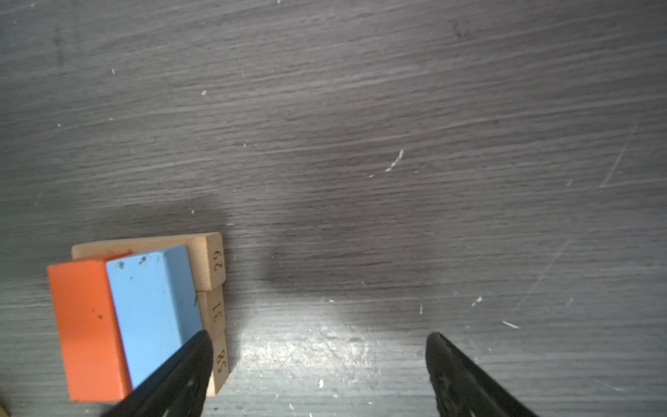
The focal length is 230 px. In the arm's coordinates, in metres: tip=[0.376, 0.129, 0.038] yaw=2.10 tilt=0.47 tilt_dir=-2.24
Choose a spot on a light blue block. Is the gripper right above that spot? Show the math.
Light blue block: at (151, 285)
Spot straight below the gripper: (328, 313)
Error right in the picture ≈ -0.073 m
Error up in the picture ≈ 0.020 m
Picture right, in the arm's axes = (cos(yaw), sin(yaw)) = (cos(2.10), sin(2.10)) = (-0.505, 0.863)
Picture up, in the arm's axes = (-sin(yaw), cos(yaw)) = (-0.863, -0.505)
Move = error right × picture right + error up × picture up = -0.073 × (-0.505, 0.863) + 0.020 × (-0.863, -0.505) = (0.020, -0.073) m
New position = tip + move = (0.376, 0.129) + (0.020, -0.073) = (0.396, 0.056) m
Distance to move = √(0.020² + (-0.073)²) = 0.076 m
Lined up (within 0.02 m)? 0.076 ≥ 0.02, so no
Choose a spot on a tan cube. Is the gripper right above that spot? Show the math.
Tan cube: at (221, 361)
Spot straight below the gripper: (328, 313)
Error right in the picture ≈ -0.056 m
Error up in the picture ≈ -0.025 m
Picture right, in the arm's axes = (cos(yaw), sin(yaw)) = (cos(2.10), sin(2.10)) = (-0.505, 0.863)
Picture up, in the arm's axes = (-sin(yaw), cos(yaw)) = (-0.863, -0.505)
Move = error right × picture right + error up × picture up = -0.056 × (-0.505, 0.863) + (-0.025) × (-0.863, -0.505) = (0.050, -0.036) m
New position = tip + move = (0.376, 0.129) + (0.050, -0.036) = (0.426, 0.093) m
Distance to move = √(0.050² + (-0.036)²) = 0.062 m
Lined up (within 0.02 m)? 0.062 ≥ 0.02, so no
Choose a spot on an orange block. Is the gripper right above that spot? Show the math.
Orange block: at (91, 345)
Spot straight below the gripper: (328, 313)
Error right in the picture ≈ -0.105 m
Error up in the picture ≈ -0.008 m
Picture right, in the arm's axes = (cos(yaw), sin(yaw)) = (cos(2.10), sin(2.10)) = (-0.505, 0.863)
Picture up, in the arm's axes = (-sin(yaw), cos(yaw)) = (-0.863, -0.505)
Move = error right × picture right + error up × picture up = -0.105 × (-0.505, 0.863) + (-0.008) × (-0.863, -0.505) = (0.060, -0.087) m
New position = tip + move = (0.376, 0.129) + (0.060, -0.087) = (0.436, 0.042) m
Distance to move = √(0.060² + (-0.087)²) = 0.106 m
Lined up (within 0.02 m)? 0.106 ≥ 0.02, so no
